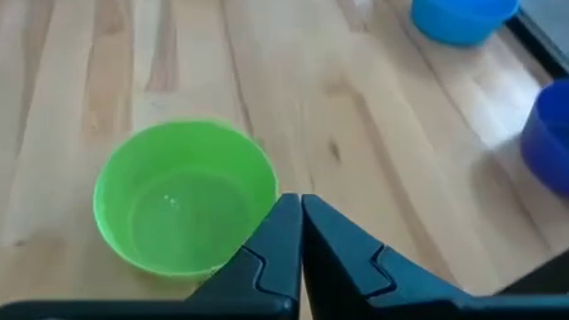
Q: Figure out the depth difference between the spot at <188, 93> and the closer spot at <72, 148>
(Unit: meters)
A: 0.053
